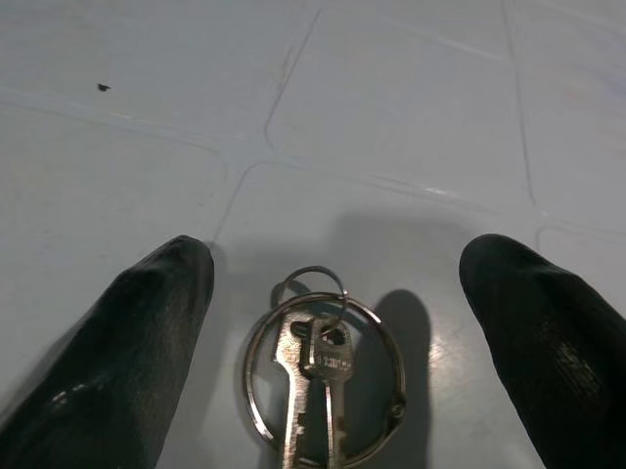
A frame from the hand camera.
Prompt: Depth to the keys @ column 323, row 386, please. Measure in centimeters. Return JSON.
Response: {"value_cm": 9.6}

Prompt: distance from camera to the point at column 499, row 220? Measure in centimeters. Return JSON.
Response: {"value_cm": 14.5}

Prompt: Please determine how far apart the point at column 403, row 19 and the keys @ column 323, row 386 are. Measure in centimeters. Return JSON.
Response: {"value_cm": 18.1}

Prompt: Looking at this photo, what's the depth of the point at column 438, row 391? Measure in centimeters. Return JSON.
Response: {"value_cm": 10.7}

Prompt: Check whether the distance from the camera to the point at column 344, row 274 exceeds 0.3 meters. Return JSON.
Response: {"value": false}

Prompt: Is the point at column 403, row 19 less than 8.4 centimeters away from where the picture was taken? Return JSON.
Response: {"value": false}

